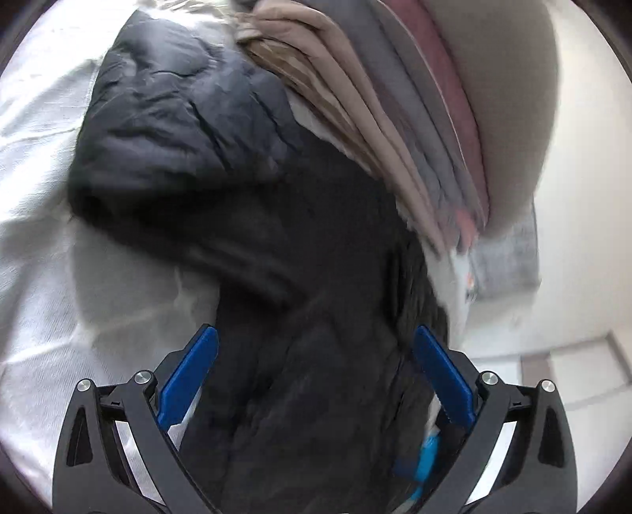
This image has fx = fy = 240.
[request] How far is the surface at (x=278, y=314) to the surface at (x=185, y=198)?
(1) 0.050 m
(2) 0.011 m
(3) 0.109 m
(4) 0.023 m
[reply] 3
[request] How far is the surface at (x=399, y=119) to the surface at (x=119, y=273)?
(1) 0.730 m
(2) 1.145 m
(3) 0.297 m
(4) 0.466 m
[reply] 4
[request] How far is the surface at (x=117, y=206) to the surface at (x=293, y=278)?
(1) 0.139 m
(2) 0.083 m
[reply] 1
[request] From where this photo was taken, how far away is the surface at (x=293, y=278)?
(1) 0.196 m
(2) 0.104 m
[reply] 1
[request] If I'm looking through this camera, how far away is the surface at (x=181, y=329)?
(1) 0.255 m
(2) 0.143 m
[reply] 2
